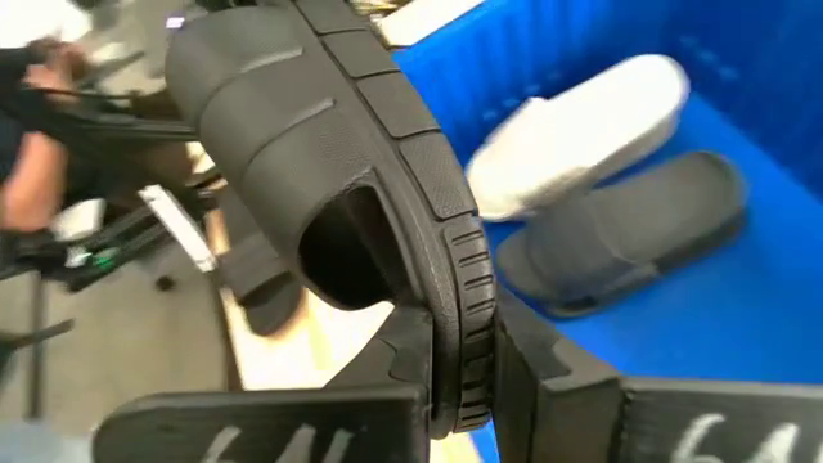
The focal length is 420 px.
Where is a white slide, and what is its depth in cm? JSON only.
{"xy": [572, 136], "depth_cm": 43.4}
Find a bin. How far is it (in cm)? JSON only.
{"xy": [724, 322], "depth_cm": 42.7}
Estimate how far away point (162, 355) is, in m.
1.629
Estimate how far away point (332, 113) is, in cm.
9.9
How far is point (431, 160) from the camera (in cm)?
9.5
